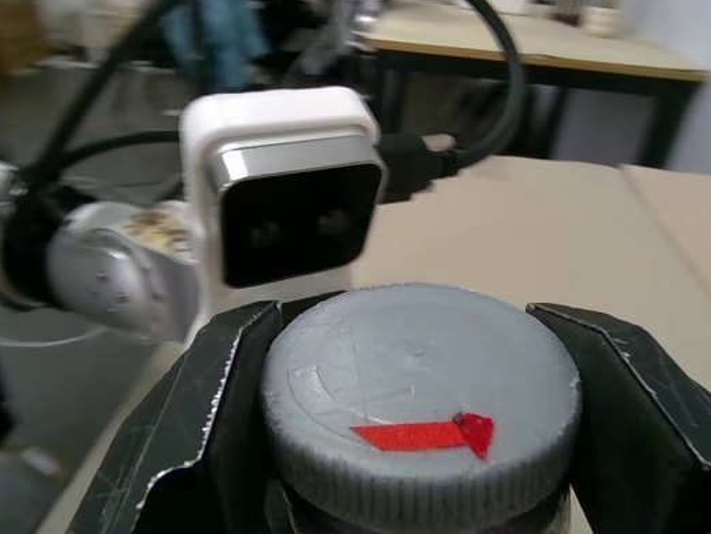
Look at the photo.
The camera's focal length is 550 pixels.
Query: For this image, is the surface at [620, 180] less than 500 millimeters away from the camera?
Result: No.
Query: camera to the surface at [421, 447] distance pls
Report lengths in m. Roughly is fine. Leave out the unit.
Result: 0.07
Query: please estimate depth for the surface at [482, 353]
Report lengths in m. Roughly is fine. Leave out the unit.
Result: 0.08
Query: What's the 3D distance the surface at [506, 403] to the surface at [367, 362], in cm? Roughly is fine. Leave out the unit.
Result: 2
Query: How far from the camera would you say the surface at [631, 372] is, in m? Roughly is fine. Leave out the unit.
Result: 0.07
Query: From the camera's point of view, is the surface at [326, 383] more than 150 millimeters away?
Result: No.
